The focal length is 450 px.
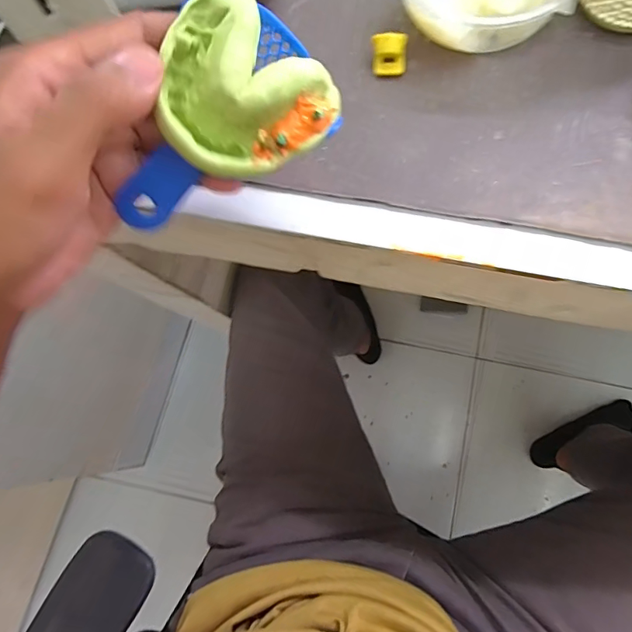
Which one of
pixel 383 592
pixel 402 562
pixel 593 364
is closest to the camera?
pixel 383 592

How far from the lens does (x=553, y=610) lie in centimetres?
43.0

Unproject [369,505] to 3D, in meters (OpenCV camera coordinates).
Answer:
(0.071, 0.224, 0.549)

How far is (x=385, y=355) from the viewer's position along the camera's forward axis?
100.0 cm

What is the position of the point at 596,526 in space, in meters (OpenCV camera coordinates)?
(0.322, 0.237, 0.482)

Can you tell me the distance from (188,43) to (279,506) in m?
0.449

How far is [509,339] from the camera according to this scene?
900 mm

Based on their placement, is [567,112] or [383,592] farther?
[383,592]

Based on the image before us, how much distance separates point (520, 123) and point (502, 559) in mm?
468

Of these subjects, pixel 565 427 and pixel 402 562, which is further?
pixel 565 427

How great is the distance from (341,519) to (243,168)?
1.474 feet

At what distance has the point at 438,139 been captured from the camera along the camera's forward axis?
229 mm

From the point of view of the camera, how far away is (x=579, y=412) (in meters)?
0.886

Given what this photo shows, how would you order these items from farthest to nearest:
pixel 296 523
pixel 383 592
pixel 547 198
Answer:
pixel 296 523 → pixel 383 592 → pixel 547 198

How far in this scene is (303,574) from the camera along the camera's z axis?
432mm

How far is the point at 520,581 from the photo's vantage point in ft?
1.512

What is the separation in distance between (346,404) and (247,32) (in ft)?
1.571

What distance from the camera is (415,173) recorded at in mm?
229

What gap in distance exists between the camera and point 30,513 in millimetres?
1471

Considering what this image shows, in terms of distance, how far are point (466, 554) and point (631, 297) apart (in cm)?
40.1

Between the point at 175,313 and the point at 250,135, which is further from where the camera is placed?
the point at 175,313

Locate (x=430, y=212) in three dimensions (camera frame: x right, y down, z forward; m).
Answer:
(0.061, -0.055, 0.224)

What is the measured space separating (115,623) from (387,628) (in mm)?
217
